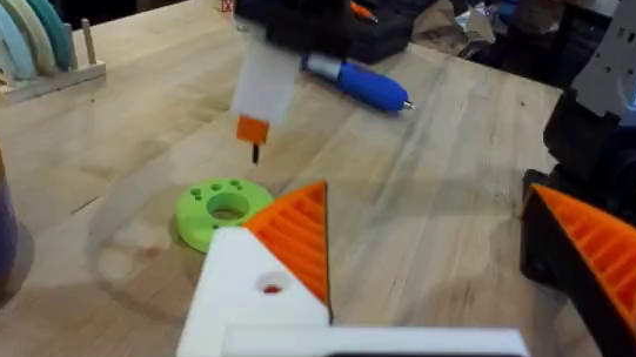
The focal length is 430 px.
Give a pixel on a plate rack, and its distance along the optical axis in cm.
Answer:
(59,81), 53.0 cm

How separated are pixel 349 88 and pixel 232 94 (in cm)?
17.4

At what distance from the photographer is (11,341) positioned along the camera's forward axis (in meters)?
0.280

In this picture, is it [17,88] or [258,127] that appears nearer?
[258,127]

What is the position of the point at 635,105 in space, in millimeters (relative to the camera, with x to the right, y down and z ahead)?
(265, -61, 350)

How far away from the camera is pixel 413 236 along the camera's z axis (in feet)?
1.396

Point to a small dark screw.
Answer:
[255, 154]

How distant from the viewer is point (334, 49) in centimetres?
23.4

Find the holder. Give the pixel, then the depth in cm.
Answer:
(196, 215), 37.0 cm

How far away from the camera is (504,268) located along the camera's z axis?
0.410 metres

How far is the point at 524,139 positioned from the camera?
647 millimetres

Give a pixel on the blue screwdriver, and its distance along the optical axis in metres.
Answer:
[367,83], 0.623 metres

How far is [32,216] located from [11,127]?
151mm

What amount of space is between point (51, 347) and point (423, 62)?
760mm

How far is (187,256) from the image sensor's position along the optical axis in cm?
35.8

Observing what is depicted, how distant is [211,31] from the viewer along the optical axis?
0.777 meters

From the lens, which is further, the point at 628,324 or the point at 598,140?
the point at 598,140

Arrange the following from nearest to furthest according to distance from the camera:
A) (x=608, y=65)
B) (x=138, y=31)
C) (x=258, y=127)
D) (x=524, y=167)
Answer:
(x=258, y=127), (x=608, y=65), (x=524, y=167), (x=138, y=31)

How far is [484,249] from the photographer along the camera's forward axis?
1.402 ft

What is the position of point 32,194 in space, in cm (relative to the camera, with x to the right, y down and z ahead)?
(-25.3, 1.4, 38.6)

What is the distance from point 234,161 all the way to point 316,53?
256mm
